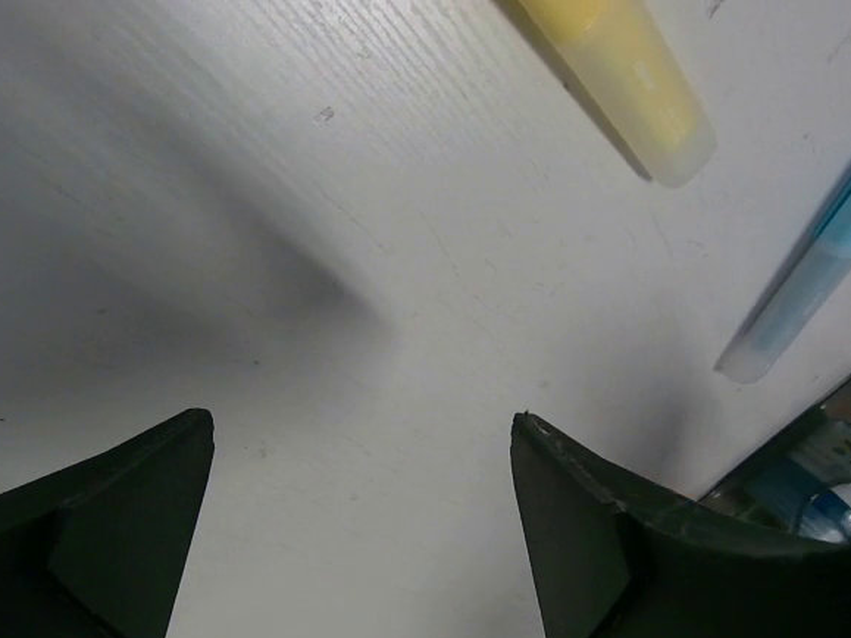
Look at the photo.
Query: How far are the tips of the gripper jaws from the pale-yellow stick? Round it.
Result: 0.12m.
